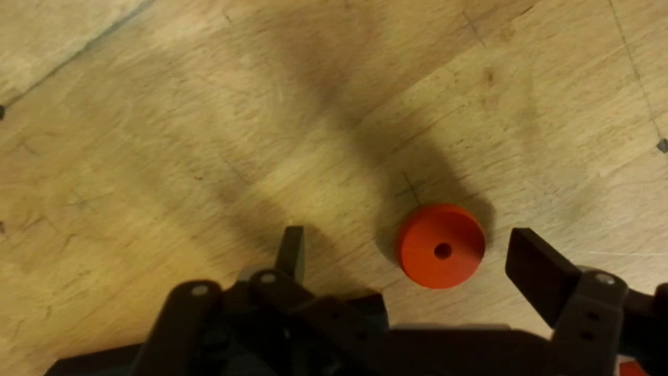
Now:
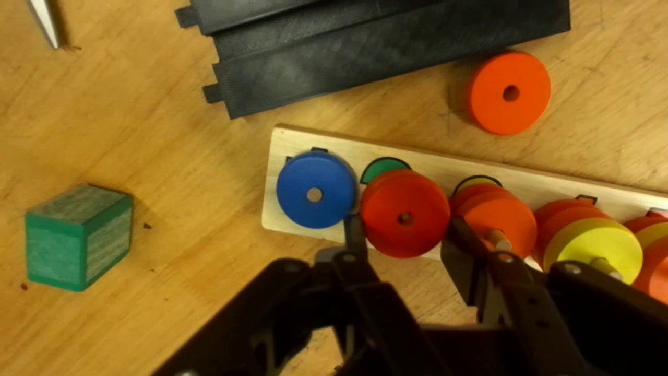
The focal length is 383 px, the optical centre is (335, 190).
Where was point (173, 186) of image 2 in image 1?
out of view
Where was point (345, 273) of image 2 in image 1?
on the gripper
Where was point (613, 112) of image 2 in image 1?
out of view
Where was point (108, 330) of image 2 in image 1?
out of view
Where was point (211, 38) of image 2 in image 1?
out of view
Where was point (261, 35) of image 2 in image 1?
out of view
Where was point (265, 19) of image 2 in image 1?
out of view
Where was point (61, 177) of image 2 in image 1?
out of view
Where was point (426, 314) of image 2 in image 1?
out of view
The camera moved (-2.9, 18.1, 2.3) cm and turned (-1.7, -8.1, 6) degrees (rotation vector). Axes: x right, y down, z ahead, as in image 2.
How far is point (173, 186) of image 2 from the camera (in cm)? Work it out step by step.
Same point in image 1: out of view, so can't triangulate
Depth ≈ 20.4 cm
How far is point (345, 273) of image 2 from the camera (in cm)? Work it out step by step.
Same point in image 1: it moves with the camera, so can't triangulate
Depth ≈ 11.7 cm
